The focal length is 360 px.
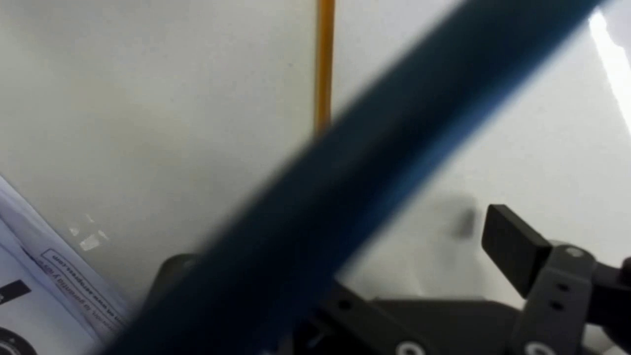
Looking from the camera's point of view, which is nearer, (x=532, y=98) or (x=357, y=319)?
(x=357, y=319)

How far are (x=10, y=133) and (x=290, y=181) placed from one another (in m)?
0.125

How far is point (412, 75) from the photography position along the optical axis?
147mm

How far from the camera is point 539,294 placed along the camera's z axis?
89 mm

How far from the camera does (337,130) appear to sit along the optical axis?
6.07 inches

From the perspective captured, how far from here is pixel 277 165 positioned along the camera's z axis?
0.530ft

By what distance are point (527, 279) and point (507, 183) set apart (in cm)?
5.0

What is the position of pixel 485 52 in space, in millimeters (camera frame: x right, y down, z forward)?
(67, -51, 145)

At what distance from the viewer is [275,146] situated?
0.522ft

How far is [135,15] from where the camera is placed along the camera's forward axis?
0.145 metres

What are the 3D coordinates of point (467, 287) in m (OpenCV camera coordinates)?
(0.074, 0.054, 0.179)

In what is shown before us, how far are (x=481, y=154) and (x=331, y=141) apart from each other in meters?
0.067

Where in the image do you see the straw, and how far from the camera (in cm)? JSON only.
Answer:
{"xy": [324, 69], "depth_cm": 14.9}

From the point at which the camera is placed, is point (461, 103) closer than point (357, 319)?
No

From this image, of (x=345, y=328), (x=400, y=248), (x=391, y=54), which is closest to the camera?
(x=345, y=328)

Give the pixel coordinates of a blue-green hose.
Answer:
[345,188]

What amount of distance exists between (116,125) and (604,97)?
0.208 metres

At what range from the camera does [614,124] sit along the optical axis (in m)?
0.155

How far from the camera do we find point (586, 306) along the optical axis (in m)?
0.085
